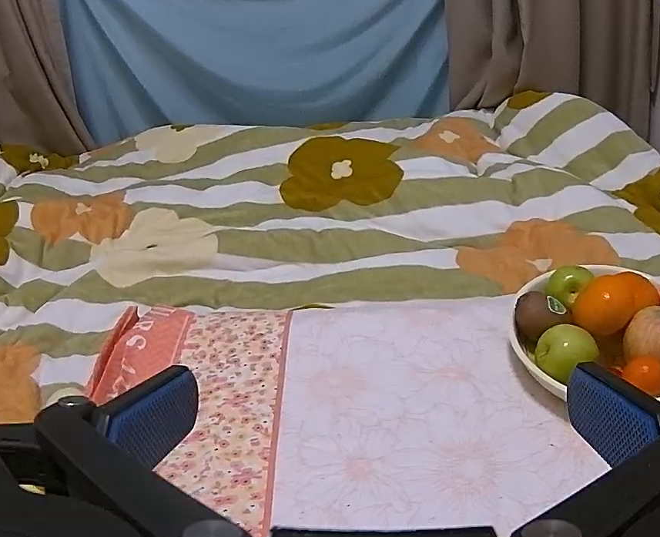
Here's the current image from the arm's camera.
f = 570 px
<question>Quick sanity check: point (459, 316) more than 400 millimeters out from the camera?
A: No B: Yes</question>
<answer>B</answer>
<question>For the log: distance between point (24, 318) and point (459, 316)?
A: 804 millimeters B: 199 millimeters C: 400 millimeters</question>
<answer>A</answer>
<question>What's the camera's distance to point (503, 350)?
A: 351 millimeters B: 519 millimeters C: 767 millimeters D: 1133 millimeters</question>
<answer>B</answer>
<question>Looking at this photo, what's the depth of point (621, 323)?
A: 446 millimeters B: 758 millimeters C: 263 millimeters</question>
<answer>A</answer>
